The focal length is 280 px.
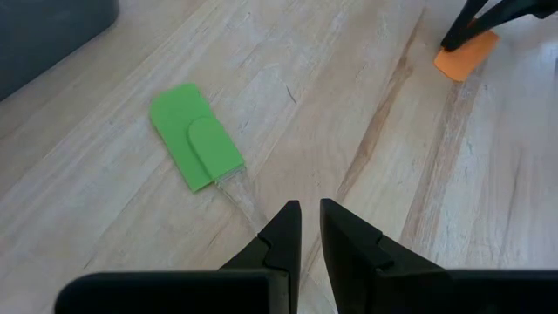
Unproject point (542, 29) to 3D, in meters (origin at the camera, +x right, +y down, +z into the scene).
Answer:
(0.261, -0.131, 0.280)

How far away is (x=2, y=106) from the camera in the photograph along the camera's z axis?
136 mm

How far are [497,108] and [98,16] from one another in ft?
0.943

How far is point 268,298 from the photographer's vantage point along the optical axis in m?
0.036

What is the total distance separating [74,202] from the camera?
131 millimetres

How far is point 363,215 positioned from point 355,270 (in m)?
0.102

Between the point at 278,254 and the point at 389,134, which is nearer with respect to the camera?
the point at 278,254

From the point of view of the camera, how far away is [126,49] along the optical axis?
16.3cm

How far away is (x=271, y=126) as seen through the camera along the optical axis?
169mm

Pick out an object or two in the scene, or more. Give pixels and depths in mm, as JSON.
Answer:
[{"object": "orange spatula", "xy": [466, 59], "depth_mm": 230}]

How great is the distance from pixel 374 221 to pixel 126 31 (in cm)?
18.5

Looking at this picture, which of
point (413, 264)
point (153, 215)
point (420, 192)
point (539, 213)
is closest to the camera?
point (413, 264)

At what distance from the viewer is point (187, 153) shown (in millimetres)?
147

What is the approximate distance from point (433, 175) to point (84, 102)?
213 millimetres

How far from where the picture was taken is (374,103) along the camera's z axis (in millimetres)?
195

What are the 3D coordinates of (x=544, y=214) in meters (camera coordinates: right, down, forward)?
(0.190, 0.039, 0.202)

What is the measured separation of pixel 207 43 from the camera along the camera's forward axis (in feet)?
0.583
